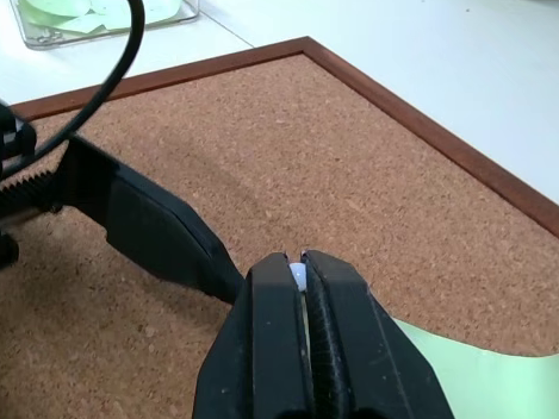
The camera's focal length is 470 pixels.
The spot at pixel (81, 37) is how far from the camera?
I'd estimate 35.2 cm.
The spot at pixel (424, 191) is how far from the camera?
I'd estimate 23.8 cm.
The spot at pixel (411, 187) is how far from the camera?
I'd estimate 24.0 cm.
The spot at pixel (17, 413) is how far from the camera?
I'd estimate 13.9 cm.
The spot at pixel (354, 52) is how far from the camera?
I'd estimate 36.4 cm.
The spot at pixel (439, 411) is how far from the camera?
I'd estimate 6.1 cm.
